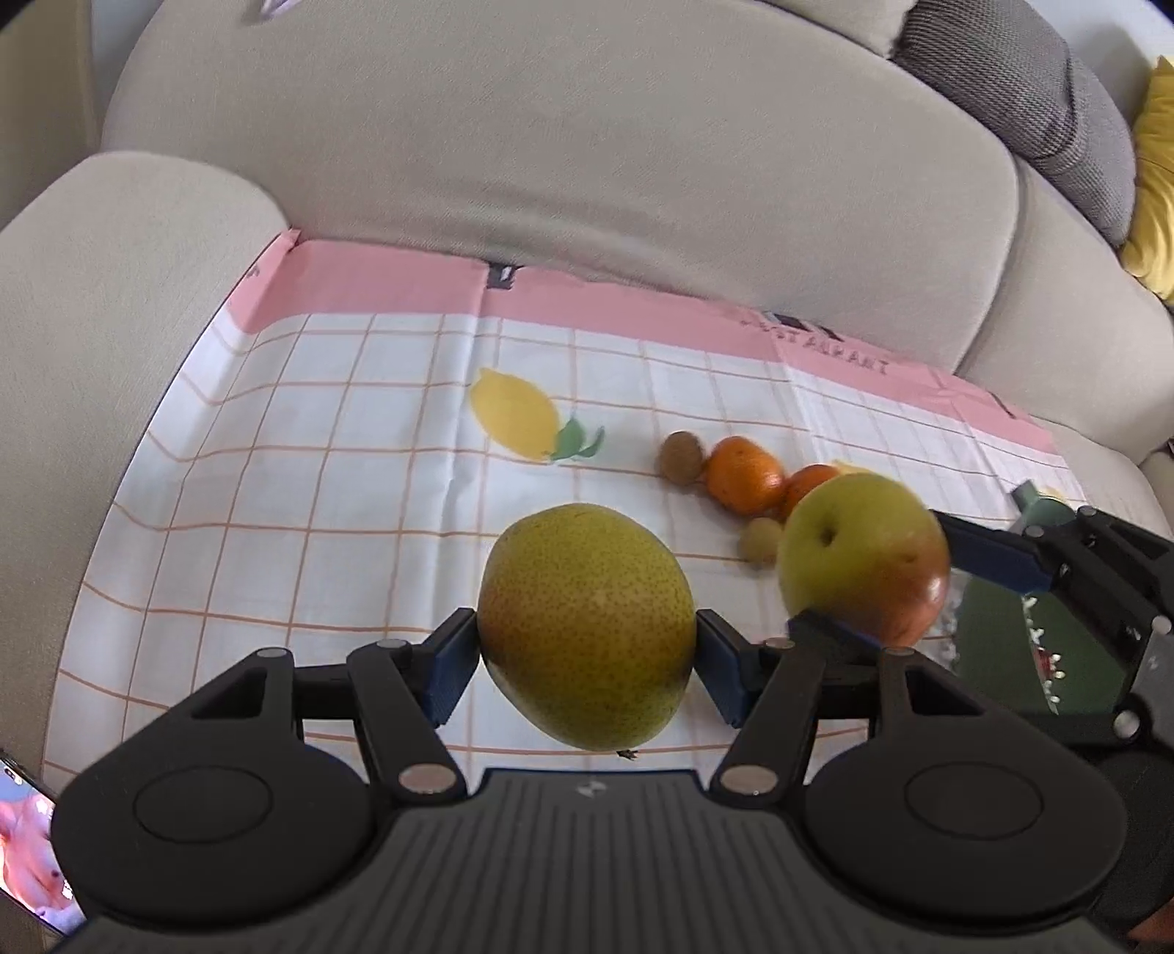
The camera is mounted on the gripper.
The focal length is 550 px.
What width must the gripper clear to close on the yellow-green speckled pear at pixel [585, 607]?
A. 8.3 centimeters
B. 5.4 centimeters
B.
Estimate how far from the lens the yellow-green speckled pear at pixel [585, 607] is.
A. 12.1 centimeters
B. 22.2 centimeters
A.
